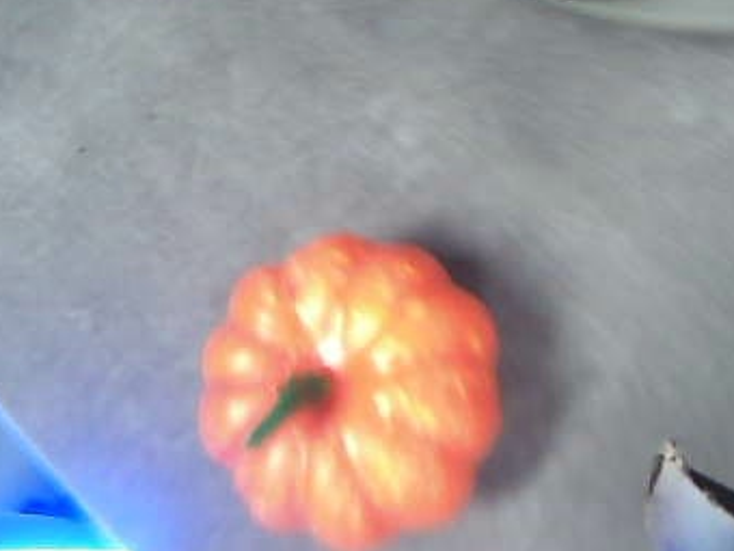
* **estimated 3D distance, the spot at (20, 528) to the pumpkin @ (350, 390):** 13.6 cm.
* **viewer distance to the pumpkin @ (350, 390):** 25.0 cm.
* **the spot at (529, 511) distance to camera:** 28.0 cm.
